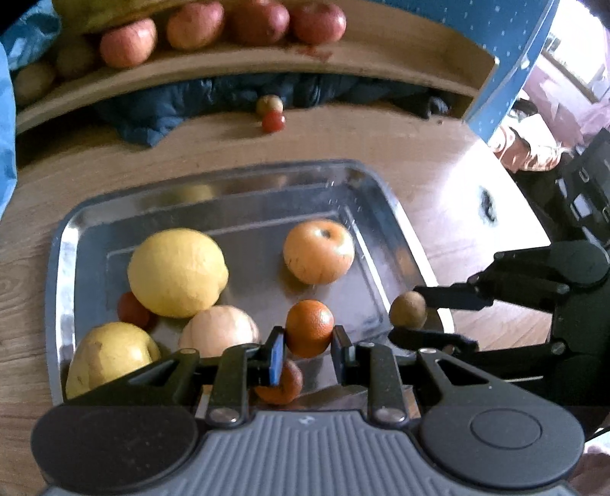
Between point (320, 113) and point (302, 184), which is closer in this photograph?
point (302, 184)

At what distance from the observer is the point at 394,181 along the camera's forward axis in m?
0.277

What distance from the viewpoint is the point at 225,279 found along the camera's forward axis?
16.9 cm

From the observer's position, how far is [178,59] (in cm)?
21.5

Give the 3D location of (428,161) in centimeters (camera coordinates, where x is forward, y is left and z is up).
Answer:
(30.7, -14.7, 12.5)

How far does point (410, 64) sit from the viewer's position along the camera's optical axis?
0.992 ft

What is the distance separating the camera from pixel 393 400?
6.6 cm

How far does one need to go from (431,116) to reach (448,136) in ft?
0.153

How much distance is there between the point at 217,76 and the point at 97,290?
23.4cm

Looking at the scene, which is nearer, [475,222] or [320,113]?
[475,222]

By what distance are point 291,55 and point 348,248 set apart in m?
0.232

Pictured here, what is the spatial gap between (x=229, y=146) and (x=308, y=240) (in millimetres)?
150

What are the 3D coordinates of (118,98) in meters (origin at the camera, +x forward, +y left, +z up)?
(0.209, 0.201, 0.176)

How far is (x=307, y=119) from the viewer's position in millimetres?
297

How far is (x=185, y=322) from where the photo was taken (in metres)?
0.175

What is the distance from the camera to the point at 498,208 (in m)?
0.301

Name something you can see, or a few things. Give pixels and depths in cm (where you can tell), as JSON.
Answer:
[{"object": "loose tangerine", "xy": [280, 385]}, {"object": "orange-yellow apple", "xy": [318, 252], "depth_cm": 17.9}, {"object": "big yellow lemon", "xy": [177, 272], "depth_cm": 14.4}, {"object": "steel tray", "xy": [236, 171], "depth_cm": 22.6}, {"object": "yellow pear", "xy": [111, 354], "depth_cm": 11.4}, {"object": "pale fruit", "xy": [219, 330], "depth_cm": 13.9}]

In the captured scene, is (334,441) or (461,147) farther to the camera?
(461,147)
